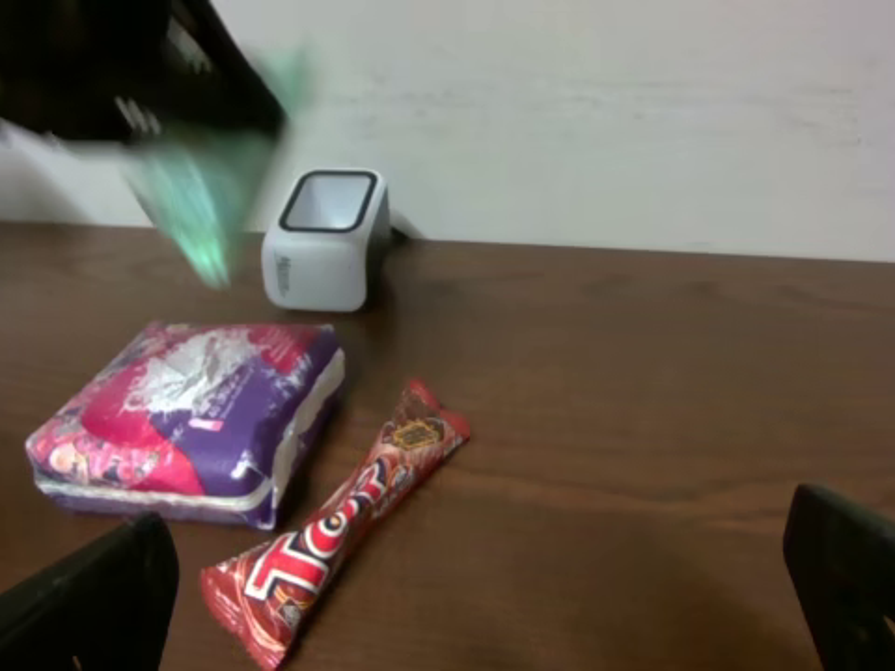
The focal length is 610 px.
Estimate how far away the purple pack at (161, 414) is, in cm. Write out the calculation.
Physical size ≈ 13.0 cm
Endpoints: (66, 405), (318, 429)
Apparent size = sqrt((318 - 66)^2 + (429 - 405)^2) = 253 px
Distance from the camera = focal length * physical size / apparent size = 610 * 13.0 / 253 = 31.3 cm
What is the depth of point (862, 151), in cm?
50.4
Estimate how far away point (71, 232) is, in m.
0.68
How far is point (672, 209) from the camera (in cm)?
55.9
